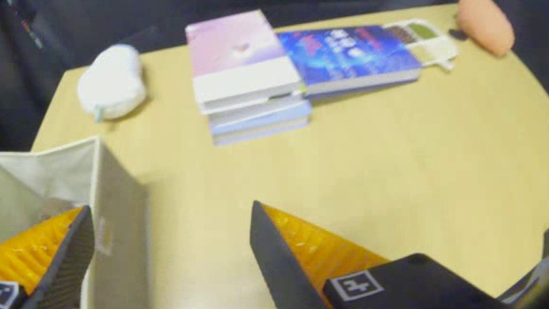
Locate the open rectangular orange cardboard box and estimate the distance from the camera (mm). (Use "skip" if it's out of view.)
skip

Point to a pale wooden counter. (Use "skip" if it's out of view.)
column 414, row 172

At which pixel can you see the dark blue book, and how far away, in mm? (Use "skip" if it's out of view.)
column 352, row 57, 541 mm

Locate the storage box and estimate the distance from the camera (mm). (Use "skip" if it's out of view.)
column 118, row 229, 308 mm

